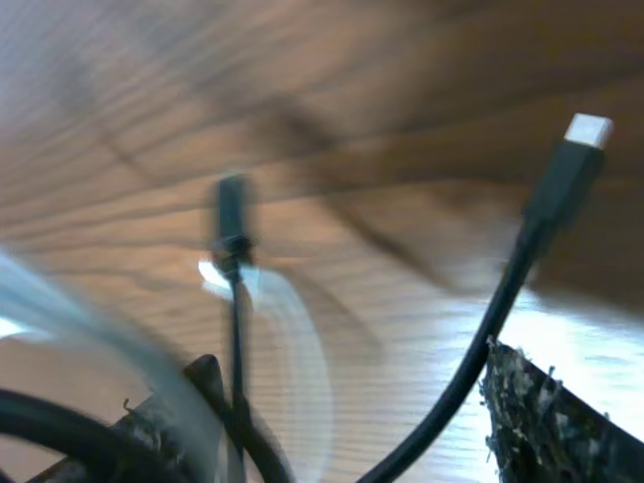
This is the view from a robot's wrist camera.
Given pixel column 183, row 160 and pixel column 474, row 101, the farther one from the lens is pixel column 183, row 160.
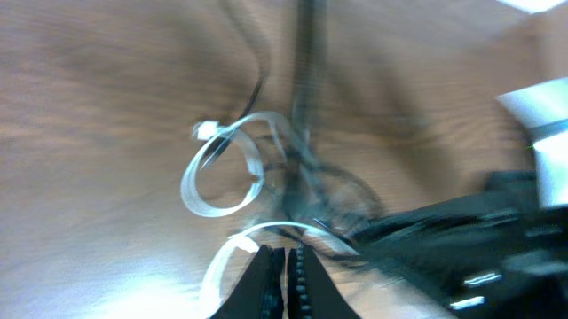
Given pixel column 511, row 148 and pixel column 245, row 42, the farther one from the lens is pixel column 511, row 148.
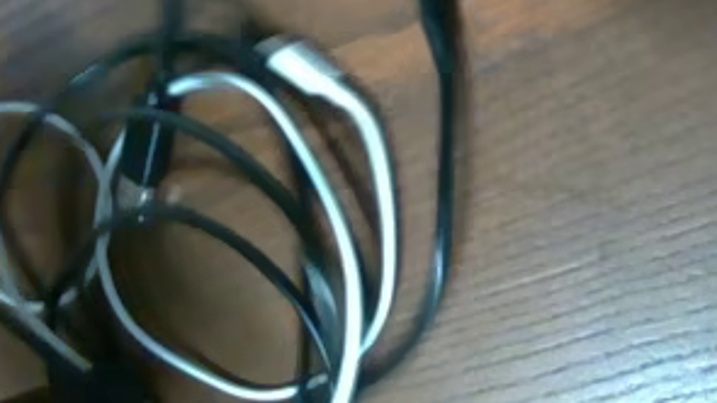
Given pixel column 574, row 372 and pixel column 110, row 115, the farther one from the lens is pixel column 110, row 115.
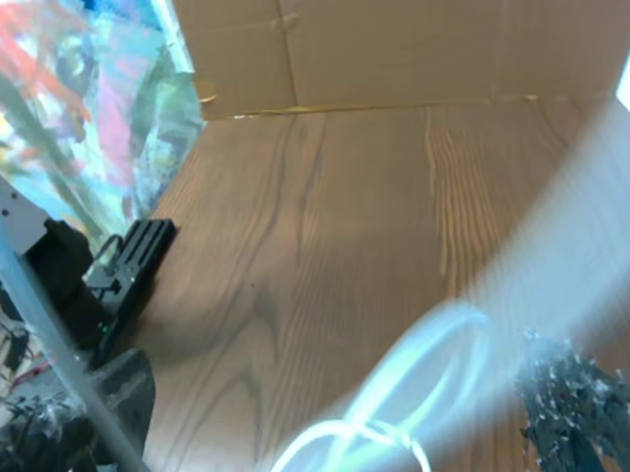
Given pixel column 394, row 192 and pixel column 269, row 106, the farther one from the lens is pixel column 269, row 106.
